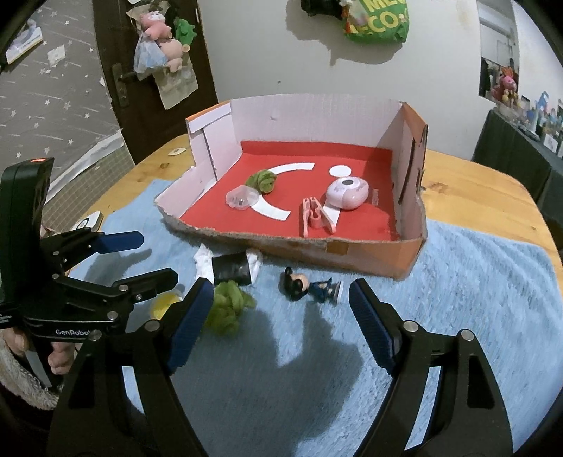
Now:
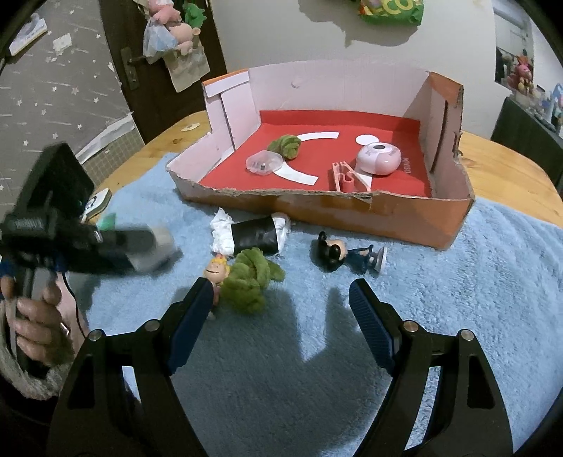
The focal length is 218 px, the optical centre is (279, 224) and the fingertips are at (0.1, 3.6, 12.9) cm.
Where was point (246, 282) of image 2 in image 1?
[223, 309]
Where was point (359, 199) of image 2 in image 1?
[315, 244]
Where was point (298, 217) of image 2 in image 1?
[269, 252]
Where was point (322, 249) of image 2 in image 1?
[287, 282]
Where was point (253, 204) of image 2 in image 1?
[230, 241]
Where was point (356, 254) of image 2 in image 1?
[316, 287]
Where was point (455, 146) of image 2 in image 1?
[418, 181]
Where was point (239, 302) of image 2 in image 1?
[217, 326]
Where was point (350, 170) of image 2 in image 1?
[319, 206]
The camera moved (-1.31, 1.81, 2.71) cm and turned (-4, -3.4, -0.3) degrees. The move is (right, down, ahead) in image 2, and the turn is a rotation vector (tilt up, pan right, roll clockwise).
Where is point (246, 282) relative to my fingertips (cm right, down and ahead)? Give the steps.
Match in image 1: (223, 309)
Lens distortion: too large to triangulate
Estimated depth ≈ 13.3 cm
Right of the camera ≈ -2.1 cm
Down from the camera ≈ 3.7 cm
Offset = (right, down, depth) - fingertips = (-2.1, 3.7, 13.3) - (0.1, 3.6, 12.9) = (-2.2, 0.1, 0.4) cm
Between the fingers? maybe
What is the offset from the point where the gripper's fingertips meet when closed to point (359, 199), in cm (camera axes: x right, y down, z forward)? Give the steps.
Match in image 1: (315, 244)
Lens distortion: too large to triangulate
Estimated depth ≈ 12.2 cm
Right of the camera ≈ 4.7 cm
Down from the camera ≈ -1.5 cm
Offset = (right, down, depth) - fingertips = (4.7, -1.5, 12.2) - (0.1, 3.6, 12.9) = (4.6, -5.1, -0.7) cm
Between the fingers? no
